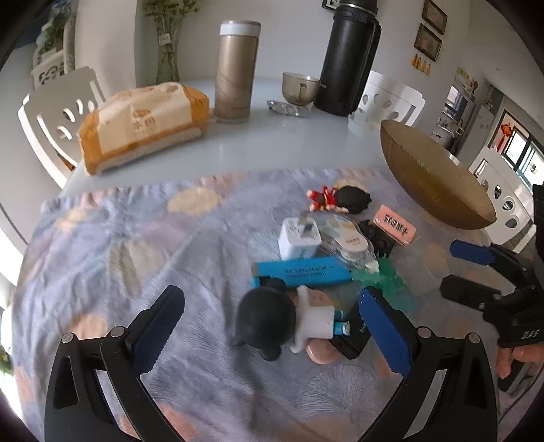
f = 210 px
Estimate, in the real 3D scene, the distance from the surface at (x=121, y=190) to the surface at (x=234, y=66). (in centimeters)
roughly 26.0 cm
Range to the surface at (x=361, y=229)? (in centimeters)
Around 18.2 cm.
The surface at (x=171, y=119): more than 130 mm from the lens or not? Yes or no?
yes
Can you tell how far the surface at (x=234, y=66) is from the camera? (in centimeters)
26.7 cm from the camera.
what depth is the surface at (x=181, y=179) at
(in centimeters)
Maybe 22.2 cm.
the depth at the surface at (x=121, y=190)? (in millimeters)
Close to 191 mm.
